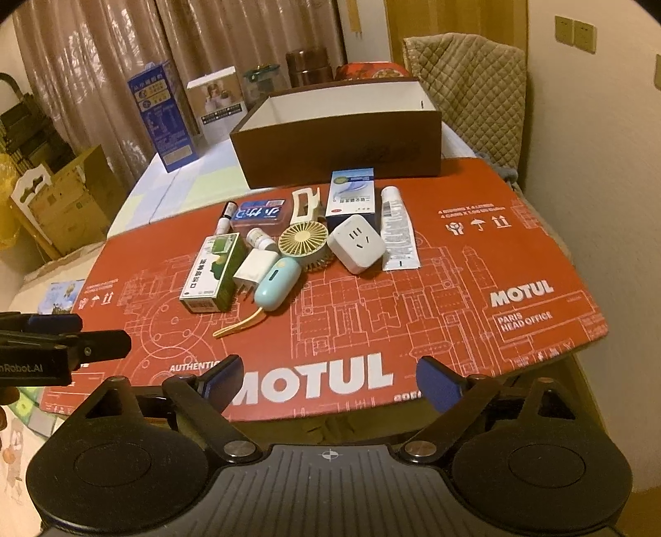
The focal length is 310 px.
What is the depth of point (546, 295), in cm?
29.7
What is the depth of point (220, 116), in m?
0.687
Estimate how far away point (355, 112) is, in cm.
62.1
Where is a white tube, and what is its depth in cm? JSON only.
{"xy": [396, 227], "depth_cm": 39.3}
